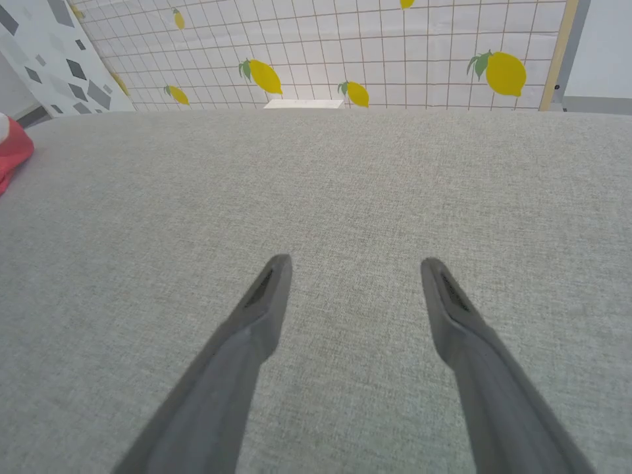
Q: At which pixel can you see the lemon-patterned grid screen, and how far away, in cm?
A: (384, 52), 70 centimeters
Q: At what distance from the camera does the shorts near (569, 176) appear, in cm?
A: not in view
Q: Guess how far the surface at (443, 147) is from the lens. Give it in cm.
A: 23
